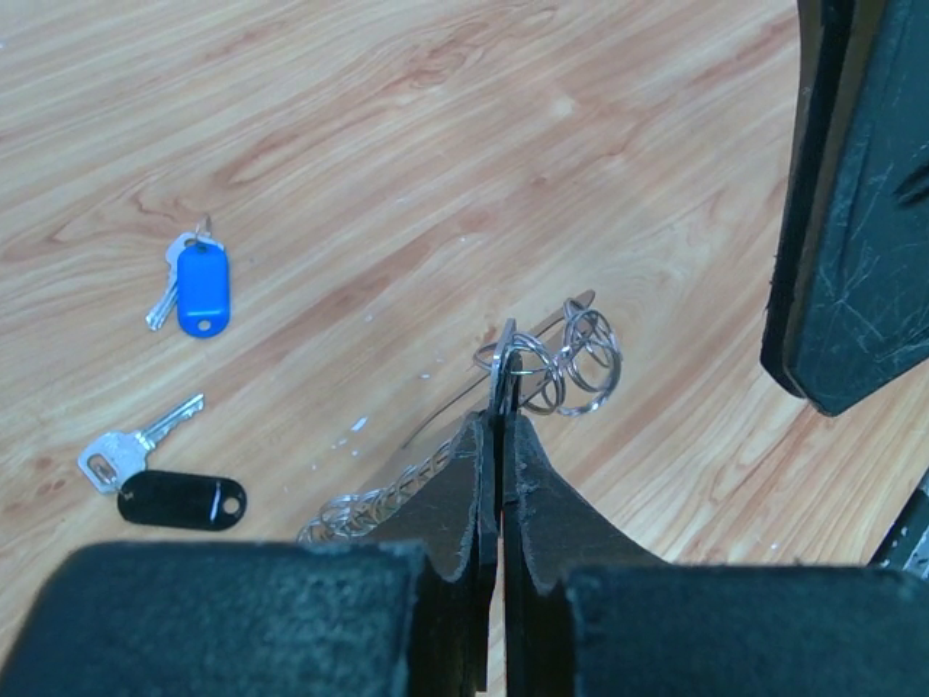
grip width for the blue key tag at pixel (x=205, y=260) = 2 centimetres
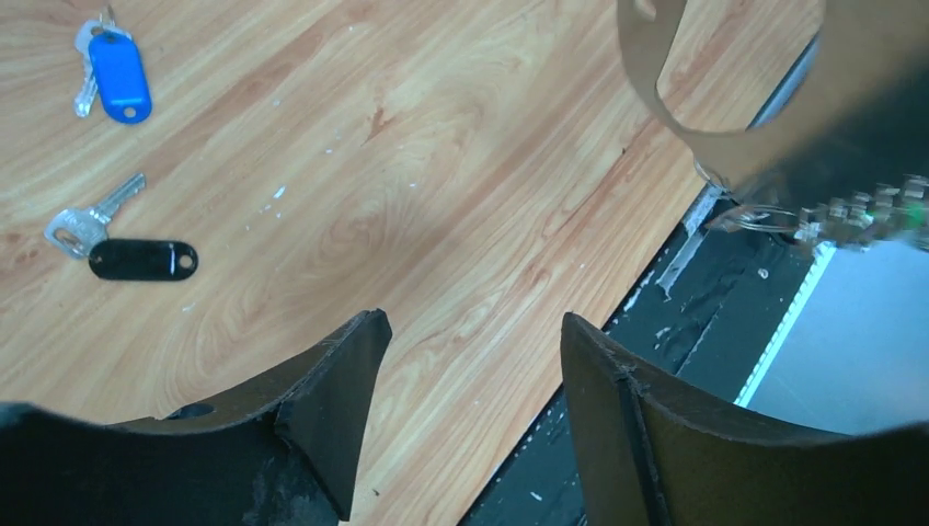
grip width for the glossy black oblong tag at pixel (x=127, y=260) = 2 centimetres
